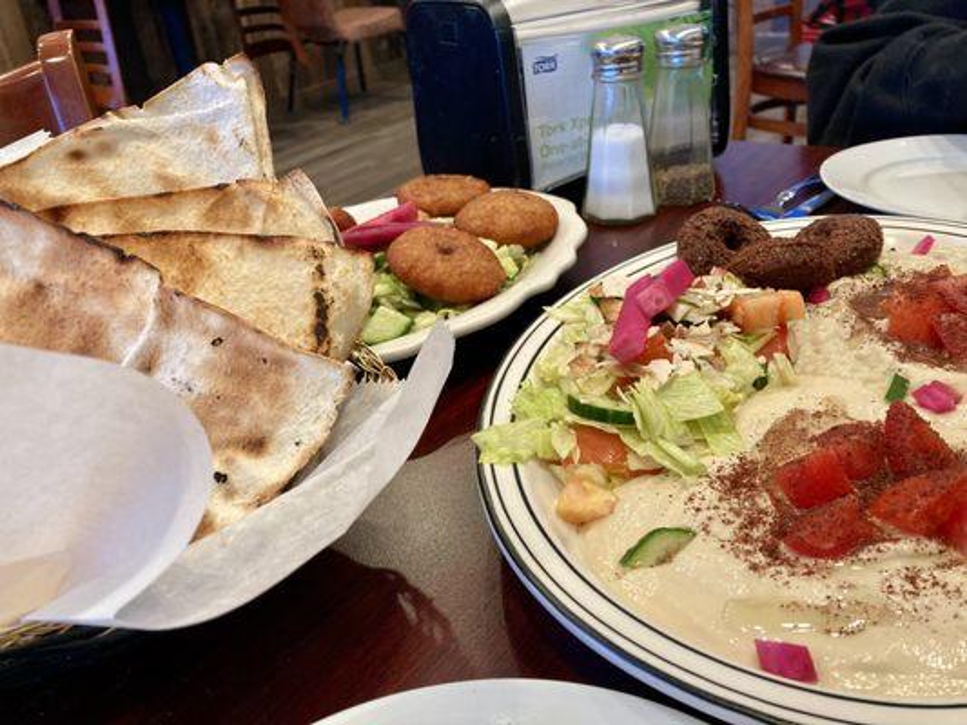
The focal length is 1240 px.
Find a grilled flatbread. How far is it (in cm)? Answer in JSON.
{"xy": [209, 211], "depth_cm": 61.3}
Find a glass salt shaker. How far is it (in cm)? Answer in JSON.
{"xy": [617, 136], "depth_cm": 81.9}
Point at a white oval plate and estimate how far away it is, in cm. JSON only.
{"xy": [507, 298], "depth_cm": 69.3}
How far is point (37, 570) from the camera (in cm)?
45.3
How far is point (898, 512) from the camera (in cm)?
51.1
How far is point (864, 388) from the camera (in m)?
0.59
